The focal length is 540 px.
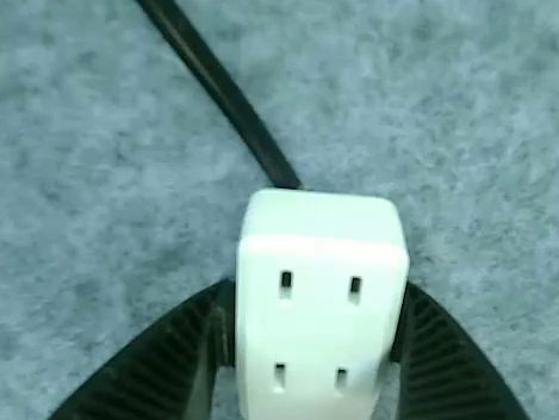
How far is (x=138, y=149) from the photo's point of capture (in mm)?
98

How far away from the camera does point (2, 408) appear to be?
0.411 feet

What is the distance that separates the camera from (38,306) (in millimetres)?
113

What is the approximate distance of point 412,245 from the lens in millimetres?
108

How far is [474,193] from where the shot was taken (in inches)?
4.06

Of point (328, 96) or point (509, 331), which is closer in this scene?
point (328, 96)

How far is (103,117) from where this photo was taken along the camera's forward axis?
9.6 cm

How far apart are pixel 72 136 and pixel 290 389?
6.4 cm

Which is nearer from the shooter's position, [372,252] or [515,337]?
[372,252]

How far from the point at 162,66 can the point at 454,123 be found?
0.173 feet

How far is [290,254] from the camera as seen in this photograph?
9.4cm

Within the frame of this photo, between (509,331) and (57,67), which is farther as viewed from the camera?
(509,331)

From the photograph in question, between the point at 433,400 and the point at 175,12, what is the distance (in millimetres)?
75

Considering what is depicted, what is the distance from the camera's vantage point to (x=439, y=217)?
10.5 centimetres

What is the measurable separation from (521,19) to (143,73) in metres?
0.07

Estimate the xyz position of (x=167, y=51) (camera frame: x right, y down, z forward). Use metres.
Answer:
(-0.019, -0.027, 0.091)

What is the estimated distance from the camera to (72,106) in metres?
0.10

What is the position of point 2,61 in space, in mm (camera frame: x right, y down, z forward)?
(-47, -25, 92)

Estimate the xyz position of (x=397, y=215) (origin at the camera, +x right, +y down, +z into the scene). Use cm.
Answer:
(2.2, 0.1, 10.1)

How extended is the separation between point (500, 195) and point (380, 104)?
0.03 meters
